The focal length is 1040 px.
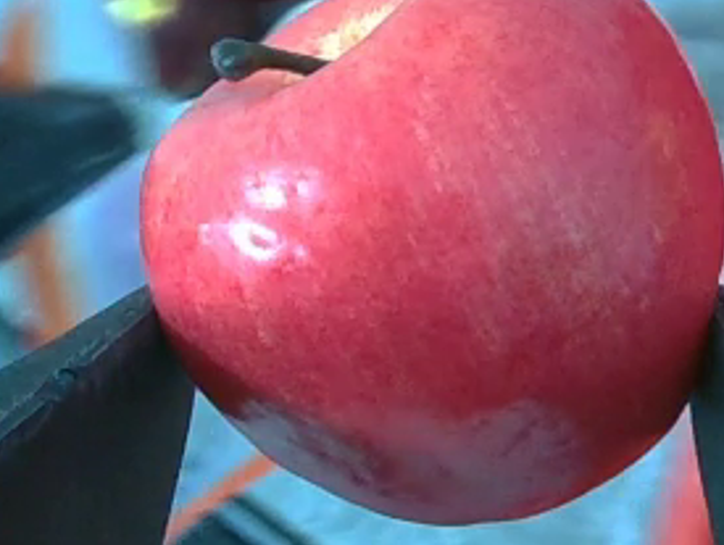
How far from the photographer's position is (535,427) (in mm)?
118

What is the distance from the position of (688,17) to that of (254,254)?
0.886 ft

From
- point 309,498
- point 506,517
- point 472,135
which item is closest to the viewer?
point 472,135

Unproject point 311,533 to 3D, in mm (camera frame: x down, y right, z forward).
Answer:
(116, -21, 482)

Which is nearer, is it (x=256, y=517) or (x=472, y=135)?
(x=472, y=135)

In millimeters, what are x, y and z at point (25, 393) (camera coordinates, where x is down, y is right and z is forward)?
(11, -32, 104)

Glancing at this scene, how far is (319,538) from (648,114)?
1.288 ft

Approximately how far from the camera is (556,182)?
109mm

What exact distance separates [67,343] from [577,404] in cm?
5.8

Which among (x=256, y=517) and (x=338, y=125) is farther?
(x=256, y=517)

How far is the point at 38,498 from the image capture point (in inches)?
3.96

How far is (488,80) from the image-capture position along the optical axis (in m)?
0.110

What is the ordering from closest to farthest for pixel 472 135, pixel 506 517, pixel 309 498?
pixel 472 135 → pixel 506 517 → pixel 309 498

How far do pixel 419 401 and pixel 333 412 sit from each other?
0.010 meters

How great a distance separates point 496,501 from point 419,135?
4.7 centimetres

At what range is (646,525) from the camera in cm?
37.5

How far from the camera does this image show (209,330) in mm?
122

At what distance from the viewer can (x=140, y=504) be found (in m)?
0.128

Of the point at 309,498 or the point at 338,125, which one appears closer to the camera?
the point at 338,125

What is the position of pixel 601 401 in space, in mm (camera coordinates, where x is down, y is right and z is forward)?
(15, 28, 119)

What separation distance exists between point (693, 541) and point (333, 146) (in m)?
0.211

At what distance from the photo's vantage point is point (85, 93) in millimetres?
258

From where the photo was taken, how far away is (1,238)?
260 millimetres
